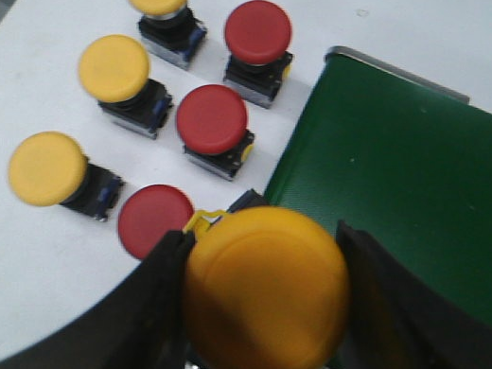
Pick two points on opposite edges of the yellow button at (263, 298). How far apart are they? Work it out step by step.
Physical size: about 3.8 cm
Opposite edges: (183, 298), (348, 298)
Size in the image = 348 - 183 = 165 px
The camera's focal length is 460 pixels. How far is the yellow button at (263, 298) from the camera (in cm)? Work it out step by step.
Distance = focal length * physical size / size in the image = 460 * 3.8 / 165 = 10.6 cm
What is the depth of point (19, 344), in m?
0.28
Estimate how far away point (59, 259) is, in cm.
29.5
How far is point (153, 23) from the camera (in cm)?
27.7
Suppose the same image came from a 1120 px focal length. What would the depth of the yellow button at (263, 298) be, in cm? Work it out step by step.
Distance = focal length * physical size / size in the image = 1120 * 3.8 / 165 = 25.8 cm
